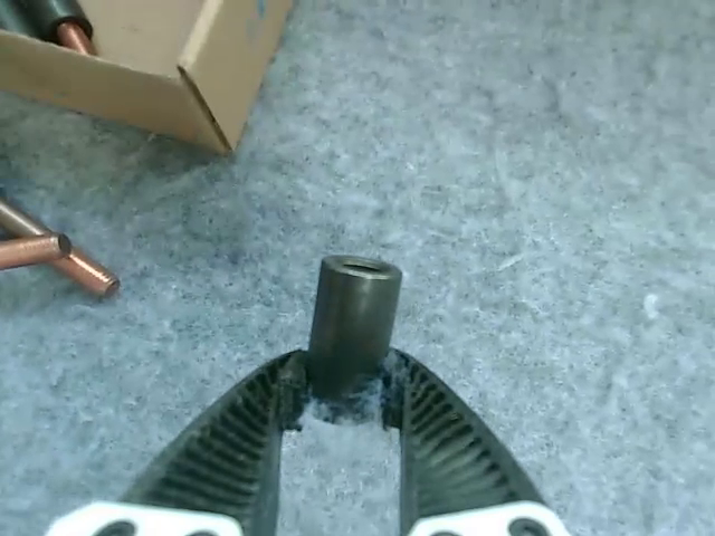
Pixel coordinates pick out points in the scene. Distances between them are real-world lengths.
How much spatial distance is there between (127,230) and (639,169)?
0.196 meters

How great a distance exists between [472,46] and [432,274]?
9.7 centimetres

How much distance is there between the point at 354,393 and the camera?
10.8cm

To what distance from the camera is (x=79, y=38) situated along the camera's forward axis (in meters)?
0.192

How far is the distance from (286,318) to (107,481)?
7.9 centimetres

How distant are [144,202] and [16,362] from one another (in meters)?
0.071

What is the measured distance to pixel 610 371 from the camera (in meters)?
0.179

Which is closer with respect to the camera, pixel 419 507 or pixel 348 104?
pixel 419 507

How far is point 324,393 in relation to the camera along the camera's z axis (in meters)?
0.109

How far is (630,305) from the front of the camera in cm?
18.4

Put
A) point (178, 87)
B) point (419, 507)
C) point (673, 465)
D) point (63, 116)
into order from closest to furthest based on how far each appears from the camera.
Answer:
point (419, 507)
point (178, 87)
point (673, 465)
point (63, 116)

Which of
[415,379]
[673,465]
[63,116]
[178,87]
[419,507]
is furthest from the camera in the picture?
[63,116]

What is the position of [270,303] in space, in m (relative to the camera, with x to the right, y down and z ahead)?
(-0.036, 0.013, 0.183)

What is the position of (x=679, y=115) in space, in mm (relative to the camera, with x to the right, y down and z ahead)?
(123, -61, 201)

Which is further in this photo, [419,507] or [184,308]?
[184,308]

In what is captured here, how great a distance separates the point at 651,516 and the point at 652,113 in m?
0.149

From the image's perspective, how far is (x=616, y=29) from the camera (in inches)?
8.25

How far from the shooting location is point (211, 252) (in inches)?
7.34

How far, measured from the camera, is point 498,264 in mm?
187

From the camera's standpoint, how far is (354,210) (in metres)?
0.191

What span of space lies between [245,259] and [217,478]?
0.111 metres

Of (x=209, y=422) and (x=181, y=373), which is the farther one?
(x=181, y=373)

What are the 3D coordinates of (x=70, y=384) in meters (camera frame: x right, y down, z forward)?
(-0.104, 0.040, 0.175)
